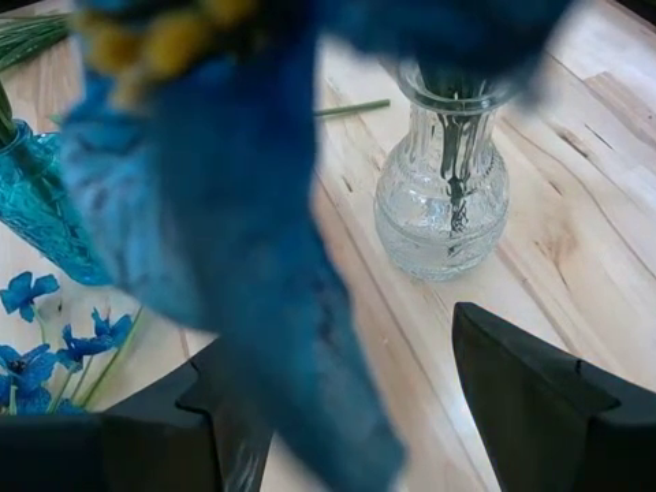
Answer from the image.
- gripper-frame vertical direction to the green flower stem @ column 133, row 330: Down.
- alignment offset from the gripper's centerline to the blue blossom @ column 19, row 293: 20.9 centimetres left, then 7.0 centimetres down.
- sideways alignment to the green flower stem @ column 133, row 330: 13.9 centimetres left.
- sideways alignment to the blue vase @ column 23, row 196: 18.4 centimetres left.
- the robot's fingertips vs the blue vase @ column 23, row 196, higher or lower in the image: Lower.
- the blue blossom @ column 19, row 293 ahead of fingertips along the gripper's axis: 15.5 centimetres.
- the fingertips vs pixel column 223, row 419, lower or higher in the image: Higher.
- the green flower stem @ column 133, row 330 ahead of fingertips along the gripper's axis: 15.2 centimetres.
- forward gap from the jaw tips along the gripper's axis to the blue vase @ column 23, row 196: 14.6 centimetres.
